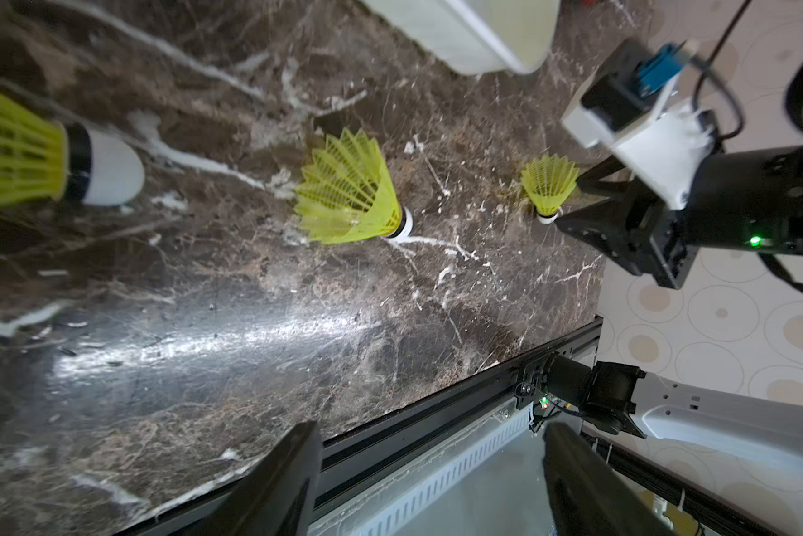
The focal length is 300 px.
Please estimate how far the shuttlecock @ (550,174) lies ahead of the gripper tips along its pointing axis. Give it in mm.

Roughly 313mm.

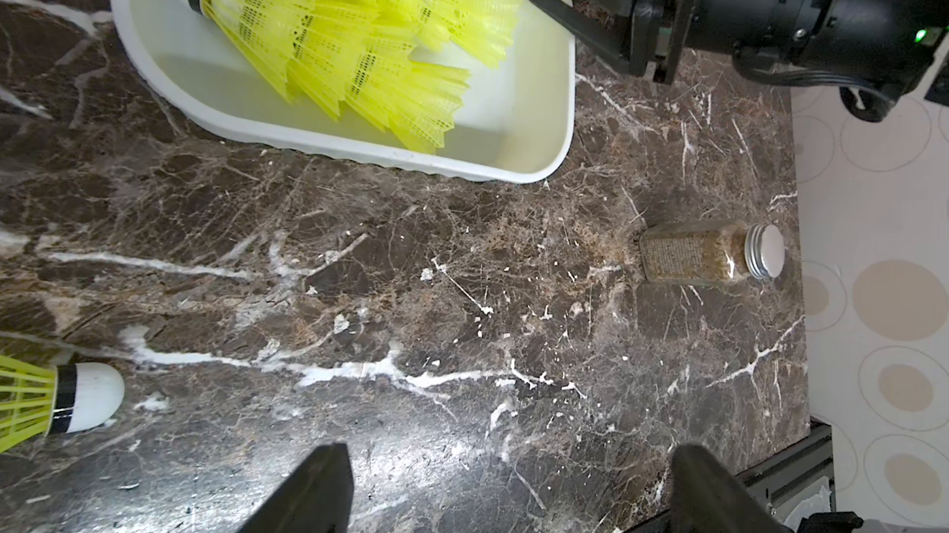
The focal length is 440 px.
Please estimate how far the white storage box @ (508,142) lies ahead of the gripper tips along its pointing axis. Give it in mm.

Roughly 275mm.

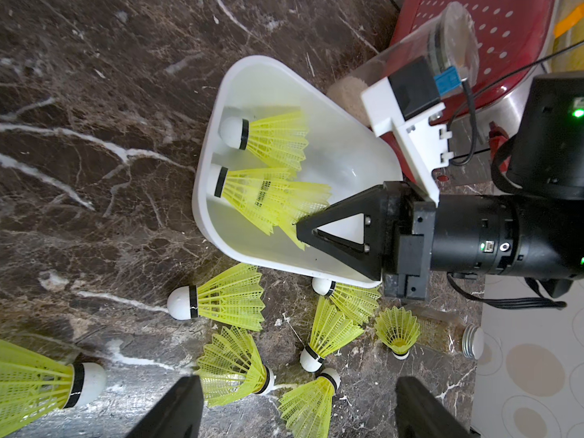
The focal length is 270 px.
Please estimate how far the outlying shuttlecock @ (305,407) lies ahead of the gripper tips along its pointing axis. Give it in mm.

Roughly 128mm.

